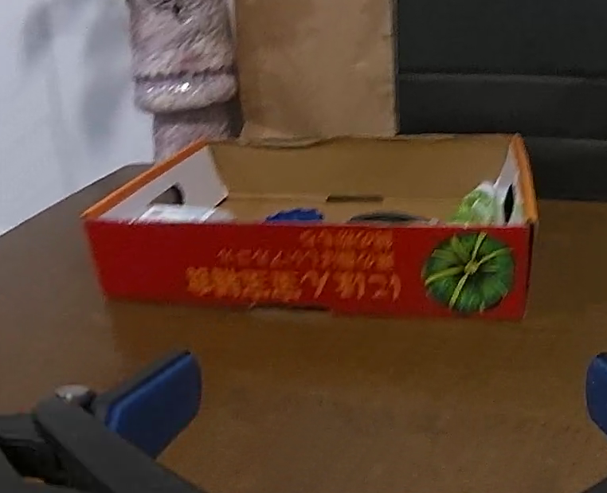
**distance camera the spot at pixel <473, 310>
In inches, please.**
14.8 in.

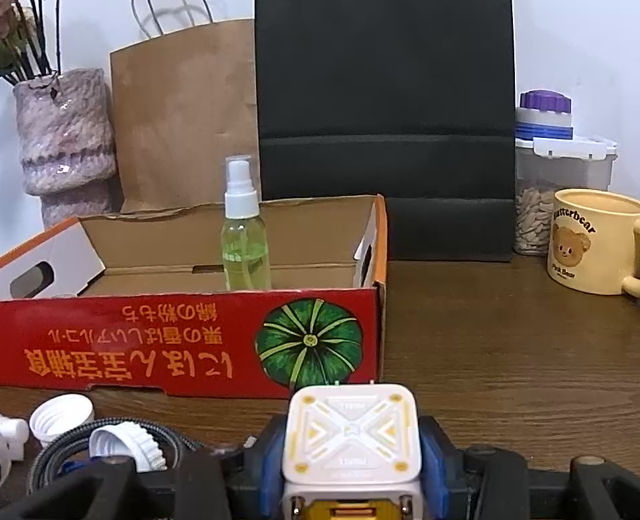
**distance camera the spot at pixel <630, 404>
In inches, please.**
9.5 in.

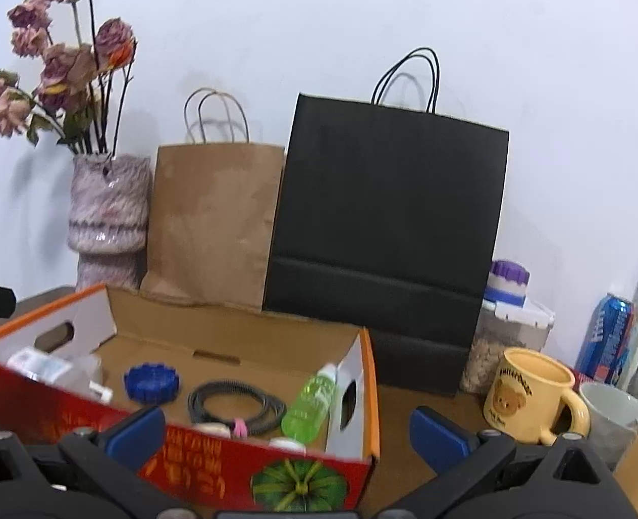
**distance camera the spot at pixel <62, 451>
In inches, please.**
2.5 in.

